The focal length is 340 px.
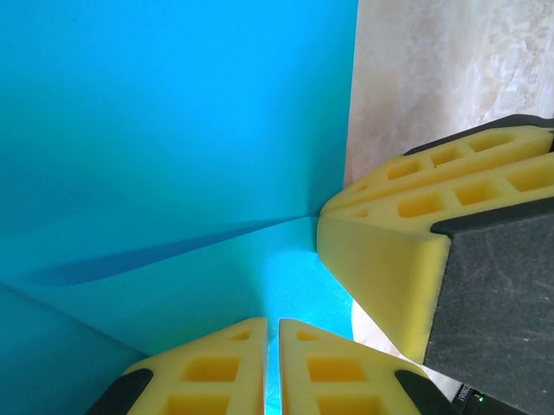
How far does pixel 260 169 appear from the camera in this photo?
3.31 inches

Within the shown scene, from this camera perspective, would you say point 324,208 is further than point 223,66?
Yes

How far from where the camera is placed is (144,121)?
0.200 feet

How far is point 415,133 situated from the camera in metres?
0.144

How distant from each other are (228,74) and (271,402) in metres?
0.096

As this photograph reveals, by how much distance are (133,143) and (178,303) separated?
3.5cm

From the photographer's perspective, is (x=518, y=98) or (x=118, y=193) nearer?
(x=118, y=193)

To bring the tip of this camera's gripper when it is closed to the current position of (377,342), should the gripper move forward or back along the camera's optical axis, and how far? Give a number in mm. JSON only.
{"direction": "forward", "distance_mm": 70}

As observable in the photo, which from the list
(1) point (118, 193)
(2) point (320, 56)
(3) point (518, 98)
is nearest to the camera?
(1) point (118, 193)

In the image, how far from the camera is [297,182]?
0.095 meters

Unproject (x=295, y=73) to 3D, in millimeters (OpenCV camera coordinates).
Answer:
(6, -34, 86)

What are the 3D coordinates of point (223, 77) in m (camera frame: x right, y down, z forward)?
(-0.010, -0.028, 0.071)

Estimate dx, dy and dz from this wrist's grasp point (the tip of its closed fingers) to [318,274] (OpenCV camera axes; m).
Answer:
(0.015, -0.013, 0.018)

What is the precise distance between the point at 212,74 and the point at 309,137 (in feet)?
0.115

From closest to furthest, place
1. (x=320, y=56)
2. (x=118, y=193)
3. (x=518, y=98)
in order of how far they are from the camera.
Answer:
(x=118, y=193), (x=320, y=56), (x=518, y=98)

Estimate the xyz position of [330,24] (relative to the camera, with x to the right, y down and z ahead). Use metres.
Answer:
(0.016, -0.050, 0.091)

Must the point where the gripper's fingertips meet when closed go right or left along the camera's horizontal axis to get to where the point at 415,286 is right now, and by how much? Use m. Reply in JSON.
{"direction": "right", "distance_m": 0.026}

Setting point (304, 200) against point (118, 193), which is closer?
point (118, 193)

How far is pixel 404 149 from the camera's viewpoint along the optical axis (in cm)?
13.9

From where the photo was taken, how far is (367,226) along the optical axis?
0.077 metres

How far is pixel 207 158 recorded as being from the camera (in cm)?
7.2

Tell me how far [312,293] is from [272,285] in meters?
0.022

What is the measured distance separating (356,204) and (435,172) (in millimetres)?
22

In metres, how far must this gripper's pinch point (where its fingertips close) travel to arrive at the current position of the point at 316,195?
0.042

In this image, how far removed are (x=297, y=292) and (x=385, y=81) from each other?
7.8cm

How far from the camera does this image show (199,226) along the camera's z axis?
0.075 meters

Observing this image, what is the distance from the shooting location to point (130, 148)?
0.198 feet
